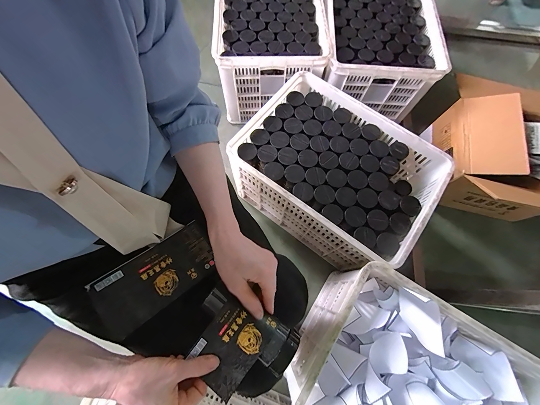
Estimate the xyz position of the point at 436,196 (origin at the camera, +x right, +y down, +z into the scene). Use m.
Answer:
(0.481, -0.019, 0.710)

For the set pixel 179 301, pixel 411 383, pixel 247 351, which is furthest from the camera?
pixel 411 383

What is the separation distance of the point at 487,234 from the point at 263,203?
3.136 ft

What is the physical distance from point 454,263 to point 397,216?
1.518 feet

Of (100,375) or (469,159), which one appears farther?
(469,159)

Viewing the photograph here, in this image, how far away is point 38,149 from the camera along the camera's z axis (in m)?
0.215

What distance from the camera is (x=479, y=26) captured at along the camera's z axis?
4.467ft

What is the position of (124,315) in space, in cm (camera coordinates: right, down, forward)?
(-21.5, 16.6, 36.2)

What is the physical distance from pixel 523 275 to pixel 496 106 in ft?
2.096

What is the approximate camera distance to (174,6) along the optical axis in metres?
0.272

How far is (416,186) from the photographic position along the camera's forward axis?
2.935ft

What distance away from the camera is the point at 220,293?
39.2 cm

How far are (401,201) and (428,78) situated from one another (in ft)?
1.649

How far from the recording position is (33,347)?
11.40 inches

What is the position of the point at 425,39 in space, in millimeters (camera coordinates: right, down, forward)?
(617, -646, 973)

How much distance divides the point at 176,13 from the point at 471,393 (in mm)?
922

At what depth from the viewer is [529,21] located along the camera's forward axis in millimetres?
1377

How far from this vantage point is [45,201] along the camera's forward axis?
0.814 feet

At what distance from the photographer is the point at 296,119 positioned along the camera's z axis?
0.828 metres

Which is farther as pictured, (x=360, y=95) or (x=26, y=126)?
(x=360, y=95)

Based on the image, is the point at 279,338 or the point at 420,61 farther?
the point at 420,61

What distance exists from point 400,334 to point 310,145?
57.0 centimetres

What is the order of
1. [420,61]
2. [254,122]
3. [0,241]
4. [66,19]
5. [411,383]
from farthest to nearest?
1. [420,61]
2. [254,122]
3. [411,383]
4. [0,241]
5. [66,19]
